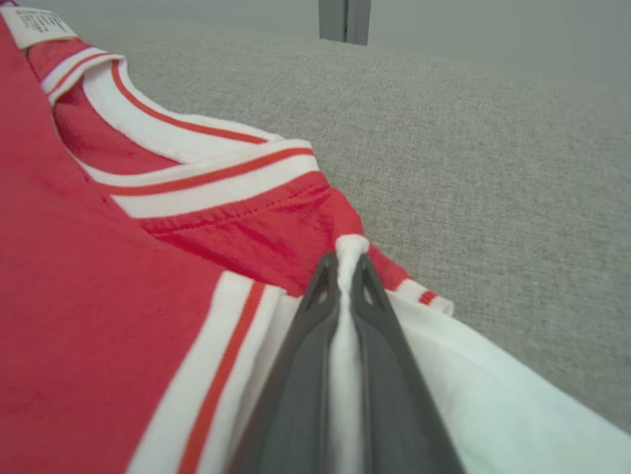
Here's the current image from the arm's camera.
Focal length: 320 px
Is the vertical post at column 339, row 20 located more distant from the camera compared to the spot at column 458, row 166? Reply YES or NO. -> YES
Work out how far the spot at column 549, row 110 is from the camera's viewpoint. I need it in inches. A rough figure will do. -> approx. 6 in
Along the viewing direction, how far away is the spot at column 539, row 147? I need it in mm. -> approx. 140 mm
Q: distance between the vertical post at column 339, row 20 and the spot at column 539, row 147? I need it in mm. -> approx. 438 mm
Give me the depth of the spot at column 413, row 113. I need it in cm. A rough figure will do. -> approx. 15 cm
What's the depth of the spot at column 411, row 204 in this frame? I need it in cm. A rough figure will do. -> approx. 12 cm
